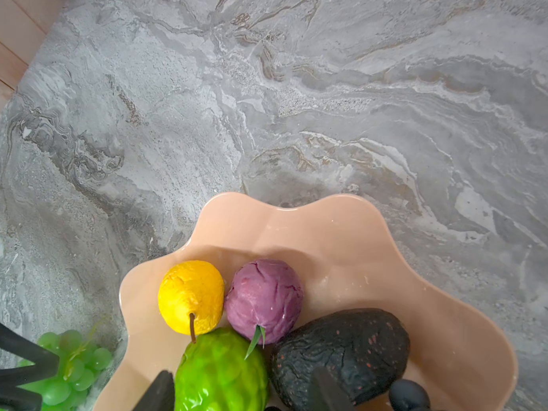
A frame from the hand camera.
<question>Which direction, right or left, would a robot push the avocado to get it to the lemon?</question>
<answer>left</answer>
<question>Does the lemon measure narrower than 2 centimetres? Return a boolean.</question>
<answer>False</answer>
